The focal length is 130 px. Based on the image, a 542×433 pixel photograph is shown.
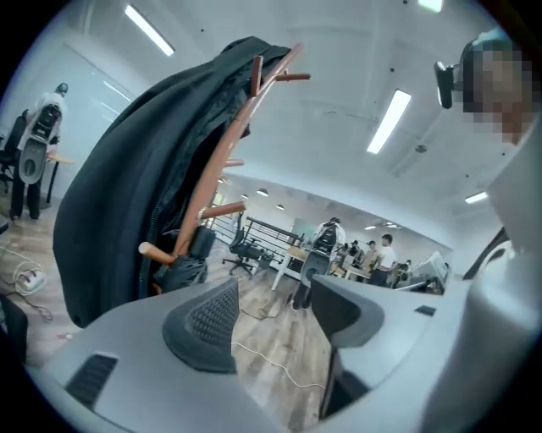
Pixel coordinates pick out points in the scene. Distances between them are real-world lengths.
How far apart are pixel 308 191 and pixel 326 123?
174.3 cm

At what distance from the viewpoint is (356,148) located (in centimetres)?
268.6

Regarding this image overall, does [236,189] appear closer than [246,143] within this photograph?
No

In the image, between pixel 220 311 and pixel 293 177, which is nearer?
pixel 220 311

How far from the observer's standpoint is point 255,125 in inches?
130.13

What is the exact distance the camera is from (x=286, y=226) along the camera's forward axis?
4.110m

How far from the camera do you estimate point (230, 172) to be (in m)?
4.061

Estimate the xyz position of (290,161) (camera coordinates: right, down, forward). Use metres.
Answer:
(0.537, -1.523, 3.400)

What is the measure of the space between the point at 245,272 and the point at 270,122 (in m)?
3.785

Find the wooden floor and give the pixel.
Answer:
(279, 356)

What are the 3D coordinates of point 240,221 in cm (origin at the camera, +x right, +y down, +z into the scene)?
(-57.5, 9.4, 227.8)

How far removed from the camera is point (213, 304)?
0.072 meters

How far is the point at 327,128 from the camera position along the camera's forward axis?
2566mm

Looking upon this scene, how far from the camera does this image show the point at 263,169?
3.682 metres

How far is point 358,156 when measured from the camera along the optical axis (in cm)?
278.9

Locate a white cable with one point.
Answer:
(289, 375)

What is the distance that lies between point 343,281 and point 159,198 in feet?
0.917

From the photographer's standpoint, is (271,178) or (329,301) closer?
(329,301)

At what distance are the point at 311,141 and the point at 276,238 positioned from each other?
282.6 cm

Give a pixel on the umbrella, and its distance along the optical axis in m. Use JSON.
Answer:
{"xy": [190, 254], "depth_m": 0.221}
